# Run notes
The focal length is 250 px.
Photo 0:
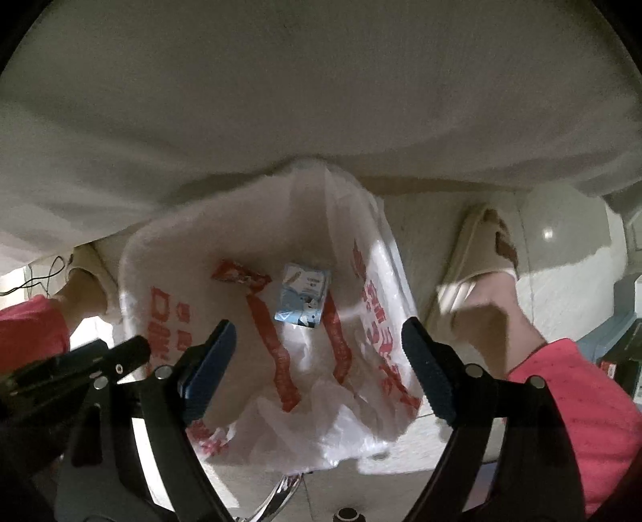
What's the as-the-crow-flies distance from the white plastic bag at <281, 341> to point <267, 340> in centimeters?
1.9 centimeters
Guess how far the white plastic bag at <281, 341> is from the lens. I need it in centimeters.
31.6 centimeters
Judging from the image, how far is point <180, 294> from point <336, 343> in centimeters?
19.1 centimeters
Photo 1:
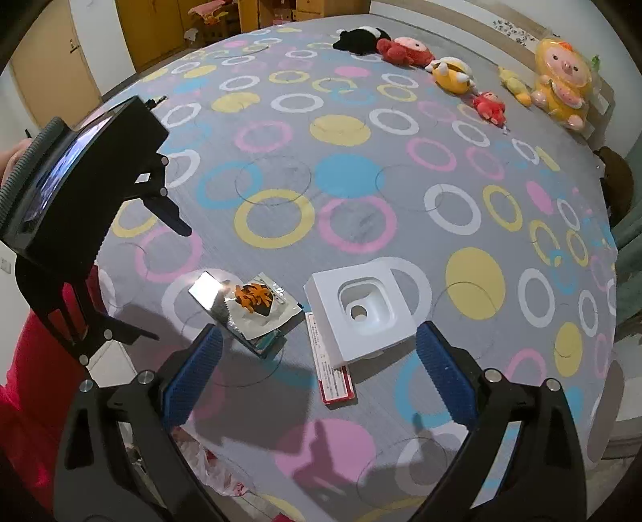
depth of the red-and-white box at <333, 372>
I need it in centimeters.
23.3 centimeters
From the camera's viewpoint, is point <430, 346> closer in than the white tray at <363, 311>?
Yes
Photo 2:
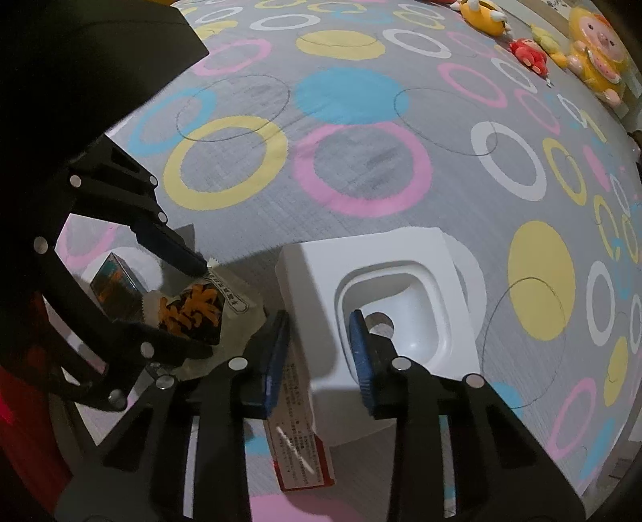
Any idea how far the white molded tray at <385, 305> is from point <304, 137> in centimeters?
14.4 centimeters
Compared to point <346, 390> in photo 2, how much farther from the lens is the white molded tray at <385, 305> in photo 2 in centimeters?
4.2 centimeters
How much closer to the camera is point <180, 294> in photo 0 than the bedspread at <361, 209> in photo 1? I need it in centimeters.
12.8 centimeters
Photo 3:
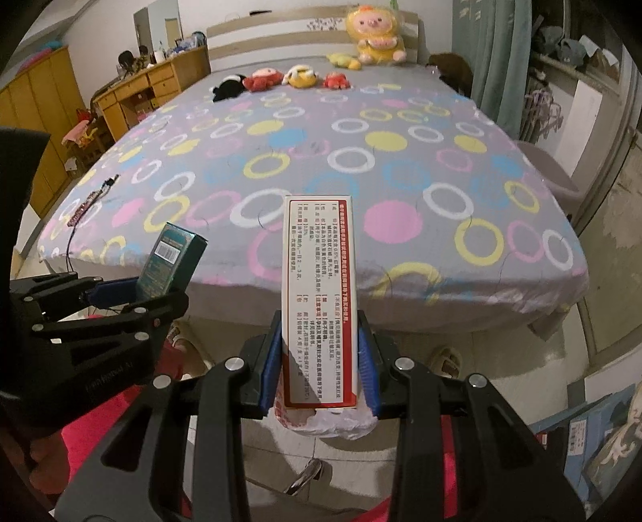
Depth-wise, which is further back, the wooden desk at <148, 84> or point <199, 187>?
The wooden desk at <148, 84>
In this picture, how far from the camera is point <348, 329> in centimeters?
10.4 centimeters
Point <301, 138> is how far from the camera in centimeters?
59.3 centimeters
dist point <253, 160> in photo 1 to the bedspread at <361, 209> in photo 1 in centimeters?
20.0 centimeters
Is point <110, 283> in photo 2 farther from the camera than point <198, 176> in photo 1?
No
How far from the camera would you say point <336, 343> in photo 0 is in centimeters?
29.4 centimeters
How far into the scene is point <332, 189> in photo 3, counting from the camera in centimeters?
44.7 centimeters
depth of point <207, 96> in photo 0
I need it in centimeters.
7.1 centimeters
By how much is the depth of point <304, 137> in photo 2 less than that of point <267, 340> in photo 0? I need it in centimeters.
13.1 centimeters
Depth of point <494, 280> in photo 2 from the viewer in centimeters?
15.5 centimeters
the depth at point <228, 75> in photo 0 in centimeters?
6.3 centimeters
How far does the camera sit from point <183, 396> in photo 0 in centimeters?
6.5 centimeters
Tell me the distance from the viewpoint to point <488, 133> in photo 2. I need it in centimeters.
19.4 centimeters
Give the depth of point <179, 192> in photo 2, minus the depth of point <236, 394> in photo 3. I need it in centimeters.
10.4 centimeters
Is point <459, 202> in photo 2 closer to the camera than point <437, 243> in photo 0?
Yes
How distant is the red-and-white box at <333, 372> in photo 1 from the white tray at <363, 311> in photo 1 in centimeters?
7.7 centimeters
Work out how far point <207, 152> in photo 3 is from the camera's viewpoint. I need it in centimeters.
59.5 centimeters
